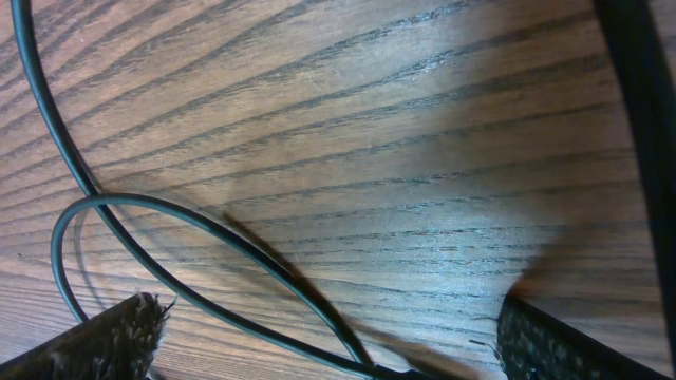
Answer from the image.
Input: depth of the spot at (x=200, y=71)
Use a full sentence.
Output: The distance from the camera to the spot at (x=200, y=71) is 9.6 centimetres.
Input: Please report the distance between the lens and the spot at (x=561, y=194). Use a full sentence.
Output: The distance between the lens and the spot at (x=561, y=194) is 7.8 centimetres.
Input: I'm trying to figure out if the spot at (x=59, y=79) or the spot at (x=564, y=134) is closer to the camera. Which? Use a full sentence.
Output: Between the spot at (x=59, y=79) and the spot at (x=564, y=134), the one more in the foreground is the spot at (x=564, y=134).
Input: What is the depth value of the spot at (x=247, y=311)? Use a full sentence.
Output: The distance between the camera and the spot at (x=247, y=311) comes out to 13.8 centimetres.
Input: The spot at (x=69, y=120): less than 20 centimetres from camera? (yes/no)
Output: yes
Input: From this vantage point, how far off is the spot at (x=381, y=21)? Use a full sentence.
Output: In camera coordinates, the spot at (x=381, y=21) has a depth of 7.5 centimetres.
